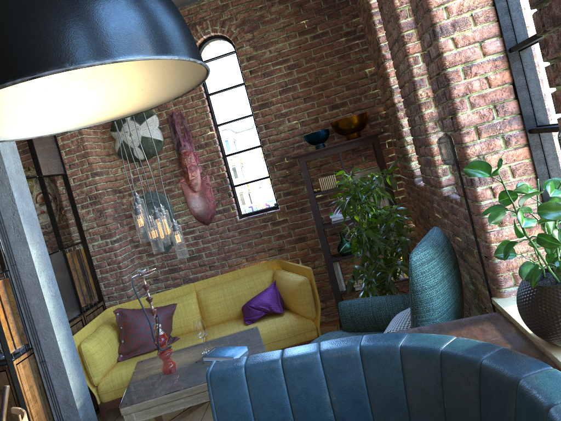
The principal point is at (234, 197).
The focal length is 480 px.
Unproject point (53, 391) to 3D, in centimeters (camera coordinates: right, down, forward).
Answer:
(-132, 141, 353)

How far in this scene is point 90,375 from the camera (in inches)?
149

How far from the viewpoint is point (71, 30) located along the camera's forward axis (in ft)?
2.34

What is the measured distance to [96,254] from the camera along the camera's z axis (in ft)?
15.1

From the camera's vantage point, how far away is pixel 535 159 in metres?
2.00

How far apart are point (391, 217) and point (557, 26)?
2614 mm

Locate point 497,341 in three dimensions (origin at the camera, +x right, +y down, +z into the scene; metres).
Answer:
(0.98, 0.54, 1.80)

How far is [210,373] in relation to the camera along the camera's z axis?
219cm

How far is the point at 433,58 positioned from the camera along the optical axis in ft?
7.10

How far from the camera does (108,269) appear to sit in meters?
4.61

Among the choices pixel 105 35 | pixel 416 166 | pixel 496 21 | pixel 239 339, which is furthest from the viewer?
pixel 416 166

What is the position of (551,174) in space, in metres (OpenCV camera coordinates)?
(1.30, -0.10, 1.98)

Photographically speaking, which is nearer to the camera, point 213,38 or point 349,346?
point 349,346

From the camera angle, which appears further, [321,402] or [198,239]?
[198,239]

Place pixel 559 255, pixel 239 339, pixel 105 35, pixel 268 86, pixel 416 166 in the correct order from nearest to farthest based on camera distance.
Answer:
1. pixel 105 35
2. pixel 559 255
3. pixel 239 339
4. pixel 416 166
5. pixel 268 86

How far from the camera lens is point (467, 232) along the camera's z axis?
2.40 meters

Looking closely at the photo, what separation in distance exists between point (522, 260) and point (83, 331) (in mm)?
3237

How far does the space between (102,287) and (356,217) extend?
8.38ft

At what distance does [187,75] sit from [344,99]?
3537 mm

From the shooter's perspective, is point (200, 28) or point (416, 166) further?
point (200, 28)

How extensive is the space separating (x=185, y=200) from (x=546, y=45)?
12.6ft

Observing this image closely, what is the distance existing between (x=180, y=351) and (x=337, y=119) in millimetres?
2428

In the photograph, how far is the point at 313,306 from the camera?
12.8 ft
